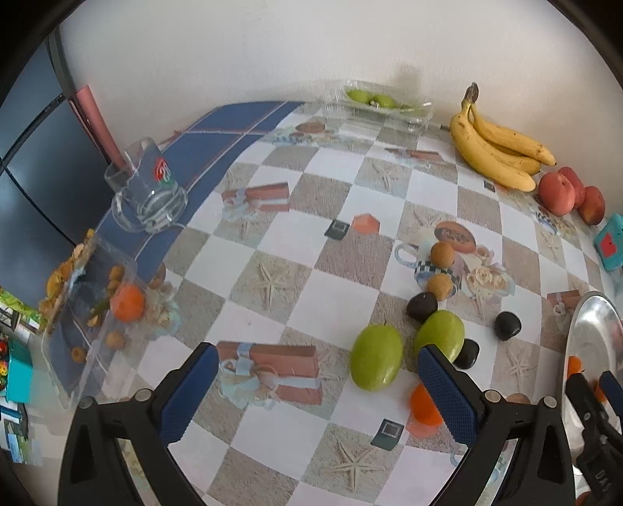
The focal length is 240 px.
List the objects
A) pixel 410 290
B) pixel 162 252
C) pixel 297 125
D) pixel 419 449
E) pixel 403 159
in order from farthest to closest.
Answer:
pixel 297 125, pixel 403 159, pixel 162 252, pixel 410 290, pixel 419 449

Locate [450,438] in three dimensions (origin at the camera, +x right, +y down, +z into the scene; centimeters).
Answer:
(11.4, 13.9, 14.2)

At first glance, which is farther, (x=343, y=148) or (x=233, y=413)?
(x=343, y=148)

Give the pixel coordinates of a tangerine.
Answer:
(127, 301)

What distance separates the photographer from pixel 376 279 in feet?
0.72

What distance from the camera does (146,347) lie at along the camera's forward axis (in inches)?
8.00

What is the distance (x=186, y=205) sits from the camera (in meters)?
0.30

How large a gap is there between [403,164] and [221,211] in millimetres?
251

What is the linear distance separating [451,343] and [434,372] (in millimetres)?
77

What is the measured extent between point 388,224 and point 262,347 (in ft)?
0.58

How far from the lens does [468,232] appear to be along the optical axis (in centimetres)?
23.3

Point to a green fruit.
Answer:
(376, 357)

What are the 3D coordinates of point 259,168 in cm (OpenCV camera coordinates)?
(-7.8, -14.7, 30.4)

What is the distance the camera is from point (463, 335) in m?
0.15

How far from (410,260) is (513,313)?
0.12 m

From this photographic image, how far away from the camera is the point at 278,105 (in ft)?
1.40

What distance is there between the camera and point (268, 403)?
0.17 metres

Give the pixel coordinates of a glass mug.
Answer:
(145,187)

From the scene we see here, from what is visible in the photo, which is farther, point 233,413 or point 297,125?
point 297,125

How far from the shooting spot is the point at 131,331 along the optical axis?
0.699 ft
